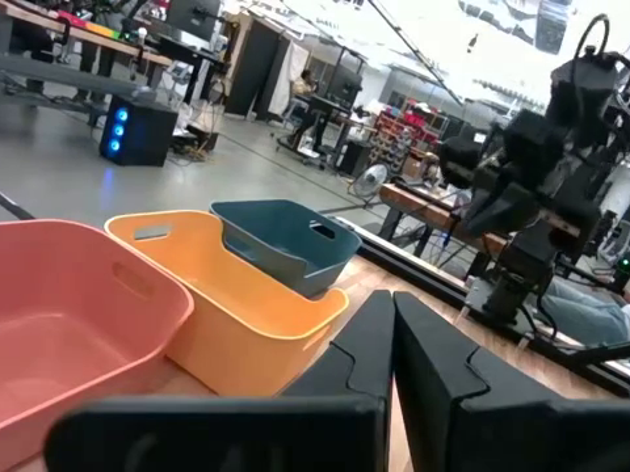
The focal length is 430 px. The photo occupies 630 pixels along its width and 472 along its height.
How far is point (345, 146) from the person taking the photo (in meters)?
4.95

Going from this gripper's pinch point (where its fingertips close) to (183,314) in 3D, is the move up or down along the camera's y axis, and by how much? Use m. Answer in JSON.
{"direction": "down", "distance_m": 0.034}

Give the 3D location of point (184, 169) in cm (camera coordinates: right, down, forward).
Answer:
(-112.7, -57.9, 385.8)

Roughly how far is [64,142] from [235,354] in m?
3.69

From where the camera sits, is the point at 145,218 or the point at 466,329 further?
the point at 466,329

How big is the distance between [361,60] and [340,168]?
48.31 inches

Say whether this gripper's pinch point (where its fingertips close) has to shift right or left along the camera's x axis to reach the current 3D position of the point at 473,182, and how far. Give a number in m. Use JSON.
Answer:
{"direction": "right", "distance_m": 0.156}

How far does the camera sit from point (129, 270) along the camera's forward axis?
1.112 ft

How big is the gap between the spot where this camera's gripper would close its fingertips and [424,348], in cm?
3.4

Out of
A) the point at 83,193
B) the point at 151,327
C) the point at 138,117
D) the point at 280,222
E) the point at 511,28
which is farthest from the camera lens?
the point at 511,28

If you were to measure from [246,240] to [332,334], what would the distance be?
0.14 metres

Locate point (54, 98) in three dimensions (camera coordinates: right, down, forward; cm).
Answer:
(-196.1, -104.0, 342.8)

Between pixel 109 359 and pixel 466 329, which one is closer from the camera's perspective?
pixel 109 359

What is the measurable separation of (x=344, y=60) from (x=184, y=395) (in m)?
4.96

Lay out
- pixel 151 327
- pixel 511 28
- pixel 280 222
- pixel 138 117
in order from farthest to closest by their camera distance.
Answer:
pixel 511 28 → pixel 138 117 → pixel 280 222 → pixel 151 327

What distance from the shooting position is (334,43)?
189.07 inches

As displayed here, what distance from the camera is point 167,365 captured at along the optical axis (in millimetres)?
356

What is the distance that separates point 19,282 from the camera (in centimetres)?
33.5

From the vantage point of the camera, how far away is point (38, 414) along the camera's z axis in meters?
0.23

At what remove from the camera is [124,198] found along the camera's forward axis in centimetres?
285.4

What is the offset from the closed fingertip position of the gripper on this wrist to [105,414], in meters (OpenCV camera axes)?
(-0.038, -0.006, -0.072)

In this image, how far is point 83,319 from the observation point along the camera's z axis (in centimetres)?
35.7

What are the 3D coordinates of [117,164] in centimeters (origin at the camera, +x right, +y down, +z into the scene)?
(-148.2, -54.1, 338.2)

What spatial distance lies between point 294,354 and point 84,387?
0.14m

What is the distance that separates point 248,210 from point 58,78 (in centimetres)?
311.0

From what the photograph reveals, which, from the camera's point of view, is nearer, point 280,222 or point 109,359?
point 109,359

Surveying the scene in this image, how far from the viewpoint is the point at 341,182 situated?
195.75 inches
